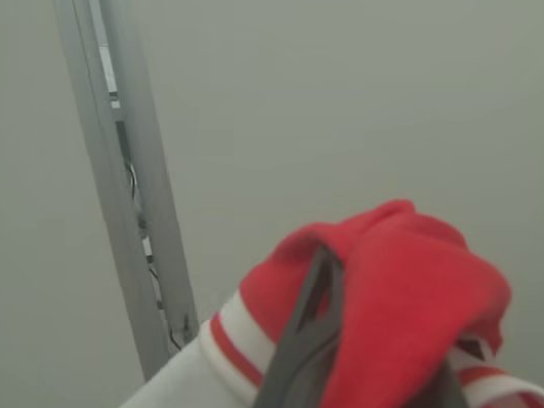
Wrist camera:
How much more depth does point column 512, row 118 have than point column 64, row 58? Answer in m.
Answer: The distance from the camera to point column 512, row 118 exceeds that to point column 64, row 58 by 0.219 meters.
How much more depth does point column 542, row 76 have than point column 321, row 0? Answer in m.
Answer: The distance from the camera to point column 542, row 76 exceeds that to point column 321, row 0 by 0.142 meters.
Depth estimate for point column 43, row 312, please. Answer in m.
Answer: Seen from the camera, point column 43, row 312 lies at a depth of 0.569 meters.
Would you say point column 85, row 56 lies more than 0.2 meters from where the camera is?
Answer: yep
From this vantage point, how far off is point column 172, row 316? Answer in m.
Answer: The depth of point column 172, row 316 is 0.629 meters.
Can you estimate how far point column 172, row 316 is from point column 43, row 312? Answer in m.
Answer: The estimated distance from point column 172, row 316 to point column 43, row 312 is 0.135 meters.
